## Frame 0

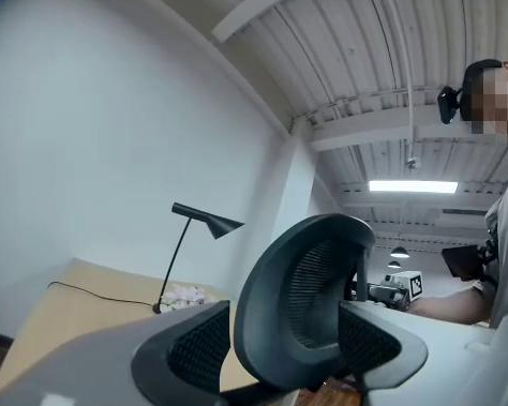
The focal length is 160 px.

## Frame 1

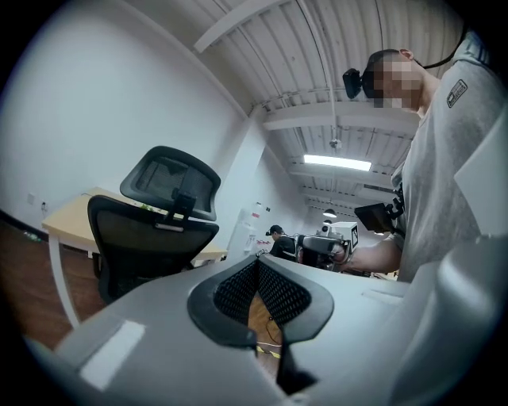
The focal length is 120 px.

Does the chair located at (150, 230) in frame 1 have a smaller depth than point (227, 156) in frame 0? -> yes
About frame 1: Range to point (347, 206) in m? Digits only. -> 4.12
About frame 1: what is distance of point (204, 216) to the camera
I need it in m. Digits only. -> 0.40
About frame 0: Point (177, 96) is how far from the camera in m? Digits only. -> 1.08
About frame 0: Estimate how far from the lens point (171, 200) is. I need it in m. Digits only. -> 1.08
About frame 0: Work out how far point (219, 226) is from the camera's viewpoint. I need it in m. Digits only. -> 0.64
